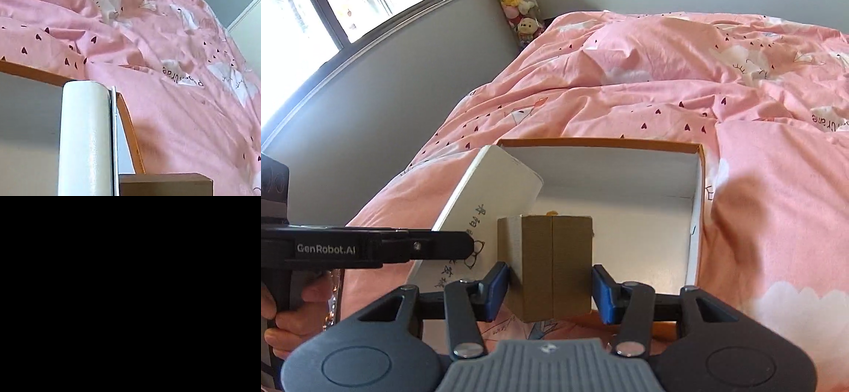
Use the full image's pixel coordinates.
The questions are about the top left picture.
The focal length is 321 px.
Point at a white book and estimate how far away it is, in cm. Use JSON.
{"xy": [85, 172], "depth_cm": 14.1}
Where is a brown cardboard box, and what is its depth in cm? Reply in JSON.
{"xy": [169, 189], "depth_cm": 19.4}
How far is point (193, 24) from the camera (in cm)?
121.1
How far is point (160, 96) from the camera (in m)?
0.512
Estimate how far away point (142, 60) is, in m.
0.683
